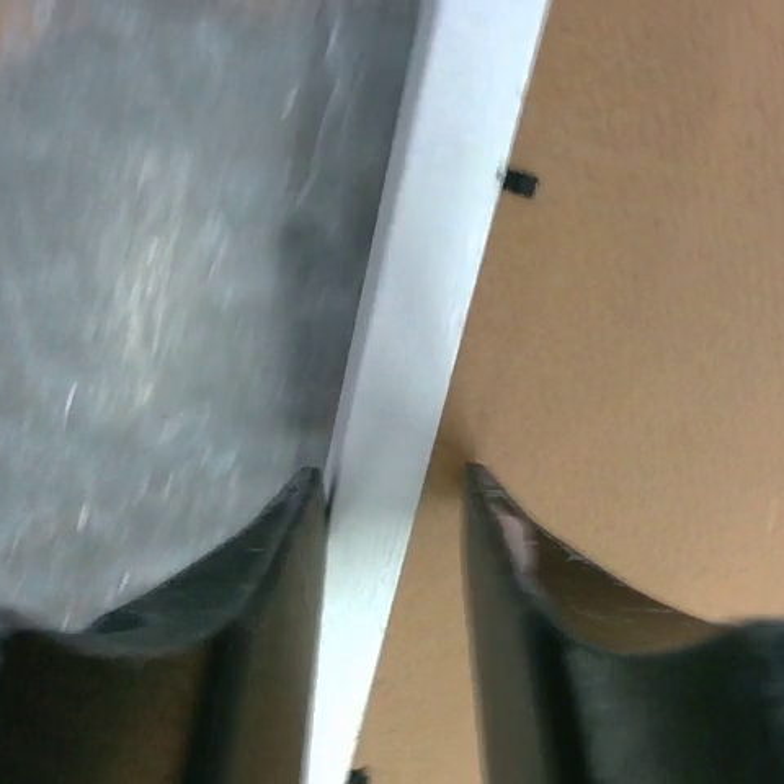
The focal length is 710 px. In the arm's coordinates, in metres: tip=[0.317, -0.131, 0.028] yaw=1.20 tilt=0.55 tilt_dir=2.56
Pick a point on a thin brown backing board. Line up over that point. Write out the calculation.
Thin brown backing board: pixel (770, 391)
Going straight down, the gripper lands at: (393, 482)
Error right in the picture ≈ 0.088 m
Error up in the picture ≈ 0.013 m
Picture right, in the arm's axes = (cos(yaw), sin(yaw)) = (cos(1.20), sin(1.20)) = (0.362, 0.932)
Picture up, in the arm's axes = (-sin(yaw), cos(yaw)) = (-0.932, 0.362)
Move = error right × picture right + error up × picture up = 0.088 × (0.362, 0.932) + 0.013 × (-0.932, 0.362) = (0.020, 0.087) m
Goal = tip + move = (0.317, -0.131) + (0.020, 0.087) = (0.337, -0.044) m
Distance to move = √(0.020² + 0.087²) = 0.089 m
Already lined up (within 0.02 m)? 0.089 ≥ 0.02, so no
